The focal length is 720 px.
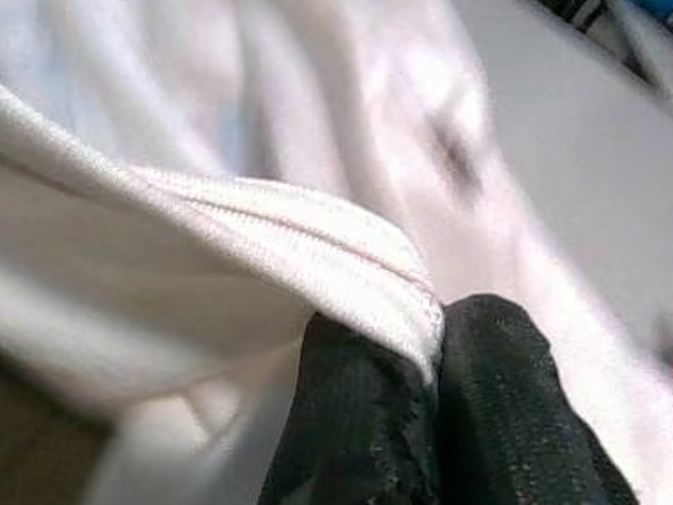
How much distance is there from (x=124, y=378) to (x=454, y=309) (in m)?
0.054

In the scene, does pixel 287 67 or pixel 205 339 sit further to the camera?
pixel 287 67

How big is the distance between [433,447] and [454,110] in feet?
0.772

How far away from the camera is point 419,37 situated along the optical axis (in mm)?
306

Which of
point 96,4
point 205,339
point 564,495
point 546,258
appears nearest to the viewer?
point 564,495

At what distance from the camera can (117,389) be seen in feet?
0.356

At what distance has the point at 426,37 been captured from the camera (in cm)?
30.8

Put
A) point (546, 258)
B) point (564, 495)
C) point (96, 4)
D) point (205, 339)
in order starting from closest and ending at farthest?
1. point (564, 495)
2. point (205, 339)
3. point (96, 4)
4. point (546, 258)

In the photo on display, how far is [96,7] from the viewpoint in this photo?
19.2cm

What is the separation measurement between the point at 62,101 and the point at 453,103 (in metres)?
0.158

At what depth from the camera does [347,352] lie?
73 millimetres

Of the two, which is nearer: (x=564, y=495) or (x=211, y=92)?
(x=564, y=495)

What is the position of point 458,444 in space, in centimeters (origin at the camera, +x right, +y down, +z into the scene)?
(1.1, 1.8, 6.5)

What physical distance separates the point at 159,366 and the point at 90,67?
111 millimetres

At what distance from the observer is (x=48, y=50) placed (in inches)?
7.47

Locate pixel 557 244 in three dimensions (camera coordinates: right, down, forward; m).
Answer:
(0.090, -0.003, 0.287)

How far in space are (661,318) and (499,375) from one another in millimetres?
251

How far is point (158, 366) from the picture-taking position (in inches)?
4.14

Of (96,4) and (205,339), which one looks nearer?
(205,339)

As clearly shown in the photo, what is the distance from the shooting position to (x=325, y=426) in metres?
0.064

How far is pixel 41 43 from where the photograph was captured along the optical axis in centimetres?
19.0

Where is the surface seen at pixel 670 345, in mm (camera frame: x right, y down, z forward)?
(133, 37, 273)

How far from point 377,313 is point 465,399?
0.014 m
